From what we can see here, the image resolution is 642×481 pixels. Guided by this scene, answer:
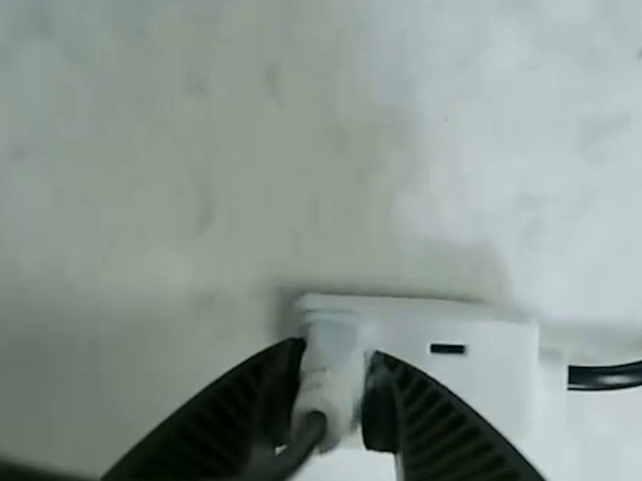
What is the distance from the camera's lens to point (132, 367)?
15.0cm

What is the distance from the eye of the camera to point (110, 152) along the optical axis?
137 millimetres

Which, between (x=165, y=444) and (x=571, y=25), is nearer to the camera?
(x=165, y=444)

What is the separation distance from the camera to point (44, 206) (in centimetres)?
14.1

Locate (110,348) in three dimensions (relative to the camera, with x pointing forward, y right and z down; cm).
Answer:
(14.9, -4.7, 2.4)

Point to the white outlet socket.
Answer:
[471,364]

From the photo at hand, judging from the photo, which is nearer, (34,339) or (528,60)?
(528,60)

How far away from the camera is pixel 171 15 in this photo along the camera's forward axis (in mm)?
129

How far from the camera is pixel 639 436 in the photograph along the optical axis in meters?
0.145

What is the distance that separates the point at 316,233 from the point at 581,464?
0.081m

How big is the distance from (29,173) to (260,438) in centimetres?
7.5

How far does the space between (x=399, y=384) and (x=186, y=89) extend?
71mm

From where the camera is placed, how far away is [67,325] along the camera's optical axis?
14.8 cm

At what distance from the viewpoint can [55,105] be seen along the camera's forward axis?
13.5 cm

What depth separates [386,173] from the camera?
0.442ft

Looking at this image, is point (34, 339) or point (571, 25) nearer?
point (571, 25)

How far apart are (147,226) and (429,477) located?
0.079 metres

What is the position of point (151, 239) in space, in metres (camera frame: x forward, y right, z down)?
(0.142, -0.036, 0.000)

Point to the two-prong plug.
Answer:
[328,361]
